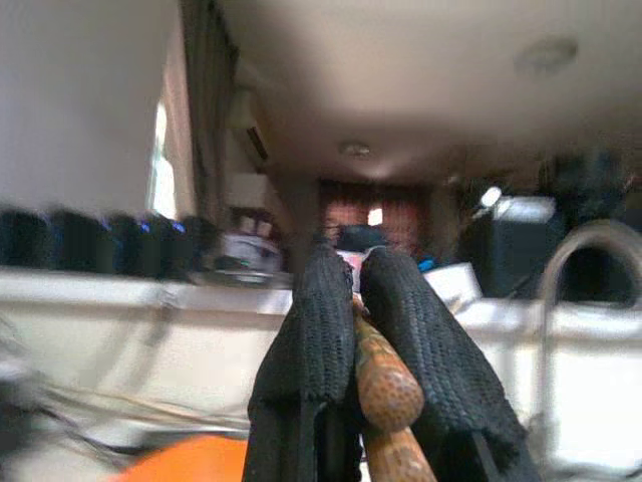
measured depth of the surface at (477, 213) ... 76 centimetres
distance from the surface at (381, 256) to the surface at (79, 423) ... 65 centimetres
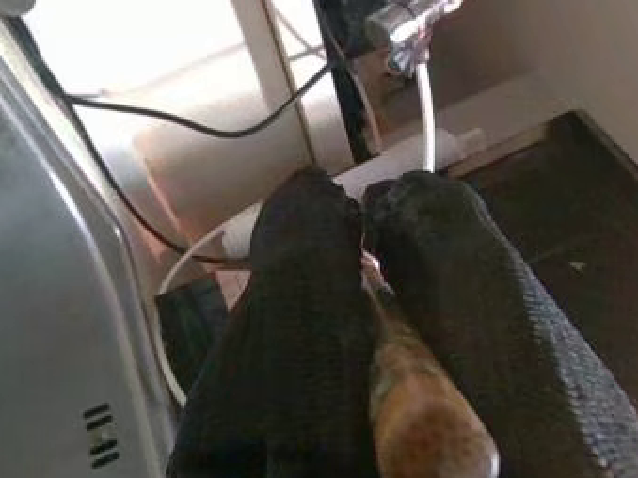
measured depth of the surface at (458, 367) ... 7 centimetres
distance from the surface at (322, 318) to the surface at (51, 168) ... 52 centimetres
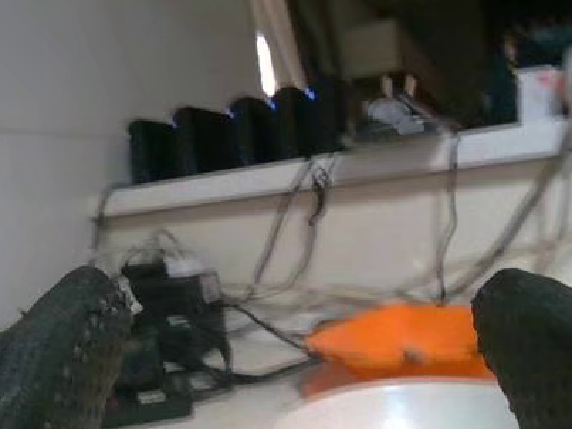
measured depth of the surface at (43, 152) ... 80 centimetres
distance from the surface at (291, 142) to the surface at (280, 162) ... 3 centimetres
